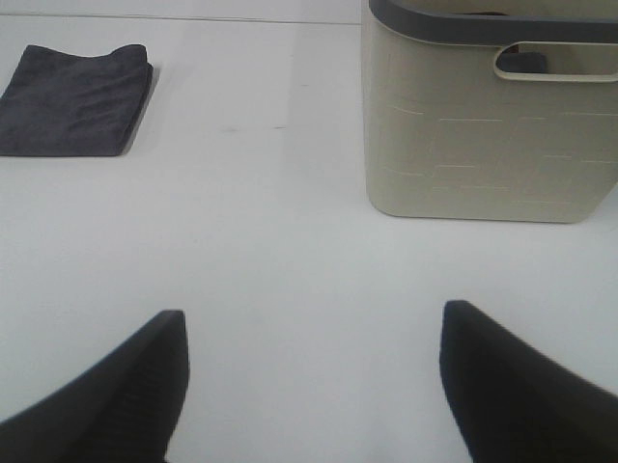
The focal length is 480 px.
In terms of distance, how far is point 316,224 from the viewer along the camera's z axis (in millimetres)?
455

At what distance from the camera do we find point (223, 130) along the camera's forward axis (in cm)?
53.6

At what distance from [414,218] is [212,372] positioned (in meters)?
0.23

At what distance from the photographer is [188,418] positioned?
34.4 cm

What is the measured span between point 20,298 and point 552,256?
457 millimetres

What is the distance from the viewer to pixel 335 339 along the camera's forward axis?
1.255ft

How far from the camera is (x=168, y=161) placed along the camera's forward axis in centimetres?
50.4

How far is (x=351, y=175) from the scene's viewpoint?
0.50 meters

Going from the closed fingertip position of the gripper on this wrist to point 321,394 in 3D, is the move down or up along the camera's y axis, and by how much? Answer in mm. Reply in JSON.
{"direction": "down", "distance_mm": 100}

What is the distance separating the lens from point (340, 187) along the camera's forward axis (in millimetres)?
485

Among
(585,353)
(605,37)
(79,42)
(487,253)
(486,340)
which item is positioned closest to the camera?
(486,340)

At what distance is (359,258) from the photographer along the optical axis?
0.43 meters

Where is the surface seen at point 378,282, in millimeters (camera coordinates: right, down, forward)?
(59, 58, 416)

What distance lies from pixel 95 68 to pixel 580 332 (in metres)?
0.57

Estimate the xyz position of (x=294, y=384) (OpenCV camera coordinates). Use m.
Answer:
(-0.011, 0.126, 0.360)

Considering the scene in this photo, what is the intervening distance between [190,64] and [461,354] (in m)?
0.58

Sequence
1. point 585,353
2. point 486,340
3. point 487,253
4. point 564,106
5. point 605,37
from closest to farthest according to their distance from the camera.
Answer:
1. point 486,340
2. point 605,37
3. point 564,106
4. point 585,353
5. point 487,253

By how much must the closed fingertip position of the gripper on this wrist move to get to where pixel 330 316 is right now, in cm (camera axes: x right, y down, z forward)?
(1.7, 5.2, 27.4)

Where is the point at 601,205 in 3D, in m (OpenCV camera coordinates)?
(0.283, -0.009, 0.473)

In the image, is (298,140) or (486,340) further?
(298,140)

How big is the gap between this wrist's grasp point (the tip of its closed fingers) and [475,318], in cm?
4.0

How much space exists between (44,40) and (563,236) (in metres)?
0.66

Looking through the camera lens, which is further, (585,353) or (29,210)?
(29,210)

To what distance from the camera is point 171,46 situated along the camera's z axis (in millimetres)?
638

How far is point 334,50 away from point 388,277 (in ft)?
1.15

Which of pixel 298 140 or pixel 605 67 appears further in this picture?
pixel 298 140

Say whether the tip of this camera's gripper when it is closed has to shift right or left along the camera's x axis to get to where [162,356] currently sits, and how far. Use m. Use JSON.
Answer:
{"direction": "left", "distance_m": 0.030}
